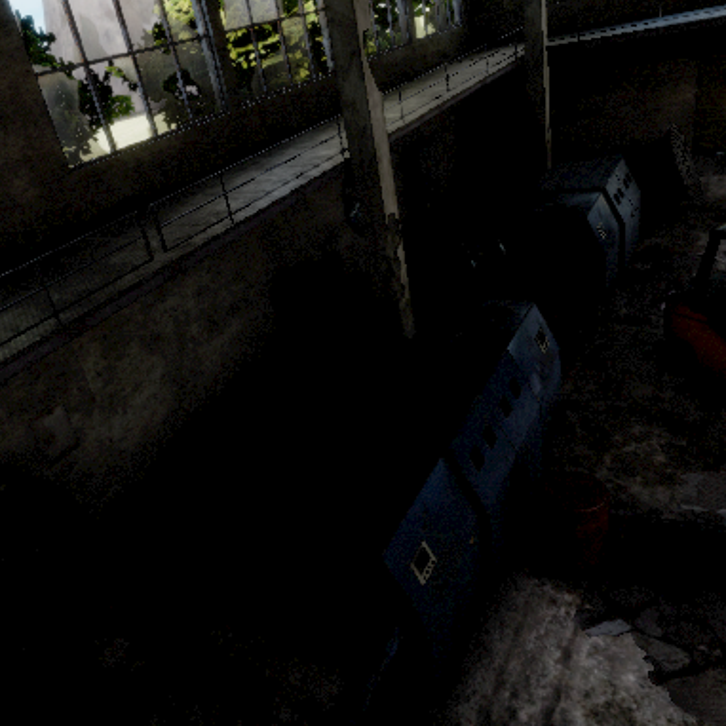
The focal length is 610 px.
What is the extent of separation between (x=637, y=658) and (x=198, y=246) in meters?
6.17

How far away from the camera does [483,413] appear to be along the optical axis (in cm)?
736

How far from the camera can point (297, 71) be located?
2017 cm

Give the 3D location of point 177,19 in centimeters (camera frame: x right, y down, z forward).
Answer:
(-606, -1122, 1839)

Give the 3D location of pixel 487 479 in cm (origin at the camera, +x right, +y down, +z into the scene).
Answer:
(129, 124, 705)

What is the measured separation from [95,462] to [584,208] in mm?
10077

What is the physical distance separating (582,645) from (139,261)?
6202 mm

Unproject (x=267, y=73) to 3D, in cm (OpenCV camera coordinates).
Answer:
(-329, -980, 1957)

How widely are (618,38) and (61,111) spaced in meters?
18.9

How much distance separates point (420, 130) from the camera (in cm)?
1767

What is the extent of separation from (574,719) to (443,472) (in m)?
2.39

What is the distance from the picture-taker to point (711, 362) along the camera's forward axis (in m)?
9.84

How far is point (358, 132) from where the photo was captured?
9.30m

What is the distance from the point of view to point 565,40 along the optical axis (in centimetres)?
1770

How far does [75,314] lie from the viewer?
5615 mm

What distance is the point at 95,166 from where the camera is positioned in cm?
822

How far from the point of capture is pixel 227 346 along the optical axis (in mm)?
11317

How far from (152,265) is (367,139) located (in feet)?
14.3
